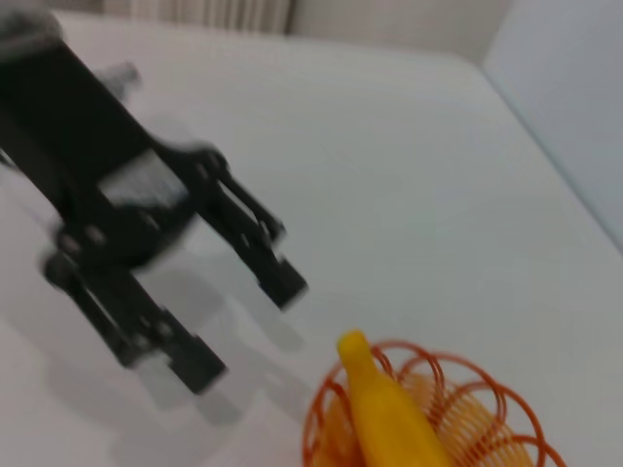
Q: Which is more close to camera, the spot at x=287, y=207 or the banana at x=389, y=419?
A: The banana at x=389, y=419.
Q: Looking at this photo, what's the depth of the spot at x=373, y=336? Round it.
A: 0.35 m.
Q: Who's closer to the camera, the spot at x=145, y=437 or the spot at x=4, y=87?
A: The spot at x=4, y=87.
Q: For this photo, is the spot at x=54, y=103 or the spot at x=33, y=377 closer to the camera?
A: The spot at x=54, y=103.
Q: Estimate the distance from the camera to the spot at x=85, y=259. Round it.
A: 0.21 m.
